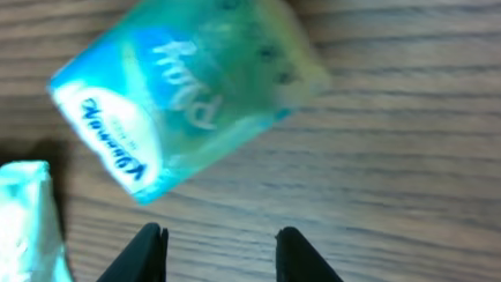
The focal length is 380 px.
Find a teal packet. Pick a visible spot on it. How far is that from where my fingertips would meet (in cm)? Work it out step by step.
Where the fingertips would meet: at (231, 244), depth ≈ 9.5 cm
Teal packet: at (203, 68), depth ≈ 10.2 cm
Ahead = object depth - fingertip depth = 10.2 - 9.5 = 0.7 cm
Right of the fingertips ≈ -0.8 cm
Down from the fingertips ≈ -4.5 cm
Distance = √(ahead² + right² + down²) = √(0.7² + (-0.8)² + (-4.5)²) = 4.6 cm
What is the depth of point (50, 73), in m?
0.144
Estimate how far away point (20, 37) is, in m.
0.142
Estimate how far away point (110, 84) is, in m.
0.109
